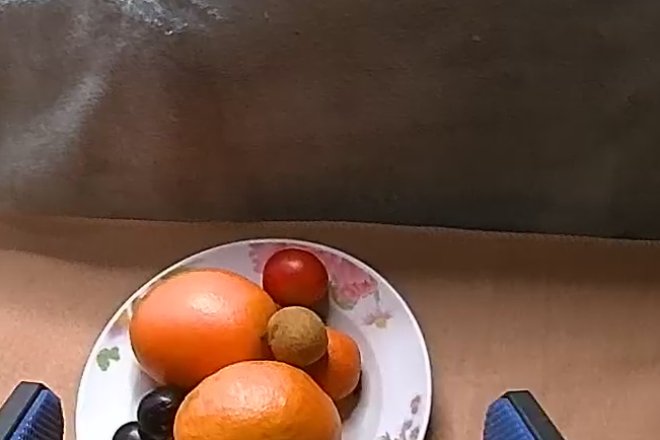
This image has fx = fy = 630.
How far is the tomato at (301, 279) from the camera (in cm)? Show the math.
Physical span ~ 3.5 cm
Edge pixels: (262, 272), (329, 284)
Span in the image = sqrt((329 - 262)**2 + (284 - 272)**2) = 68 px
Distance = focal length * physical span / span in the image = 630 * 3.5 / 68 = 32.4 cm
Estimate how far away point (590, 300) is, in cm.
30.2
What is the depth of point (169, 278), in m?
0.316
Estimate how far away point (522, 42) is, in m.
0.242
